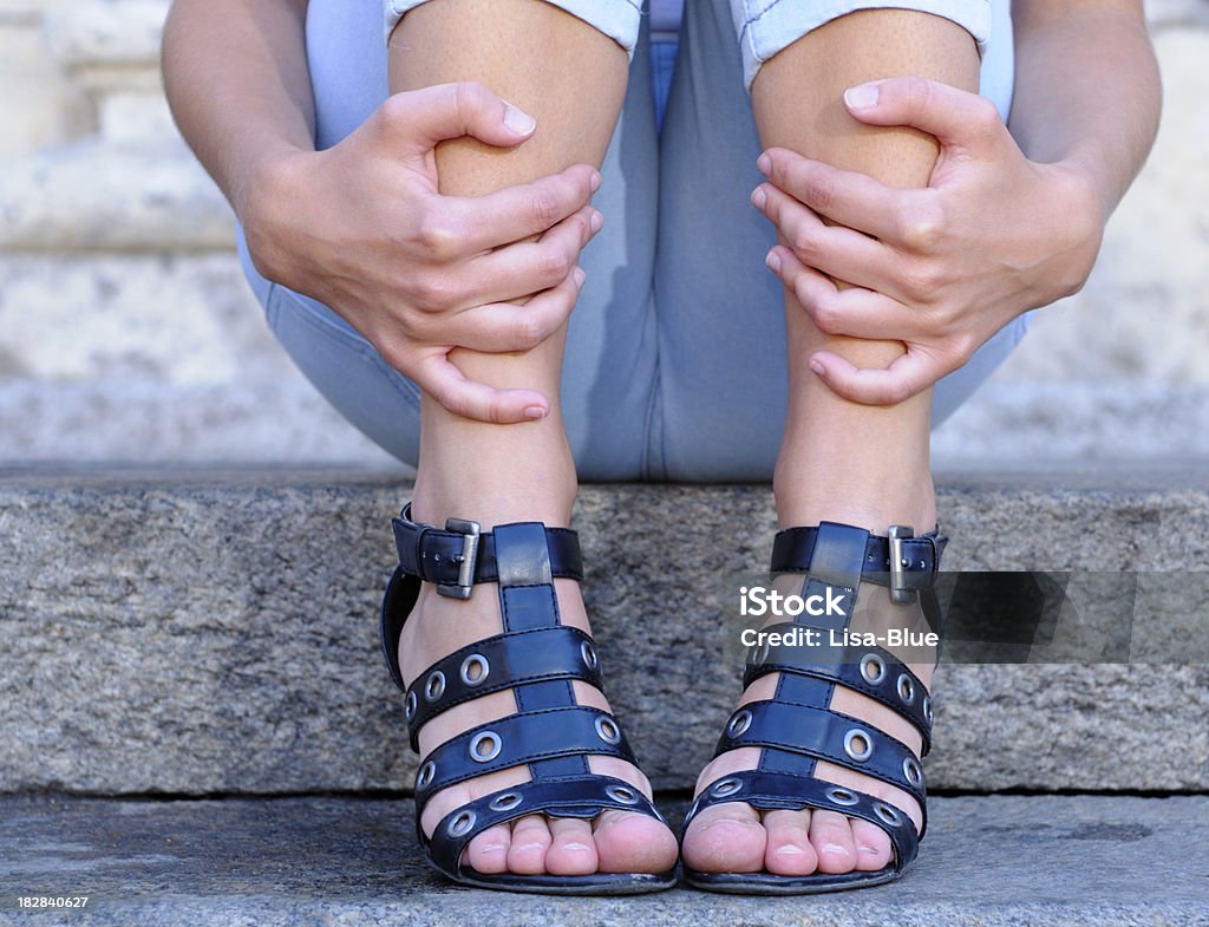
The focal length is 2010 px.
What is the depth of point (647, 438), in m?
0.929
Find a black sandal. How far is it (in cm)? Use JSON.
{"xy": [535, 690], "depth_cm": 74.3}
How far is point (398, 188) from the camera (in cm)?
74.0
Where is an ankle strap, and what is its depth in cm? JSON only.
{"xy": [470, 554], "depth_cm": 75.8}
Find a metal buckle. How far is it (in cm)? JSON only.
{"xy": [463, 559], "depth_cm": 75.9}
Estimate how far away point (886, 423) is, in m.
0.767
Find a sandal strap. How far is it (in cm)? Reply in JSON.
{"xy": [522, 805], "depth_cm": 71.7}
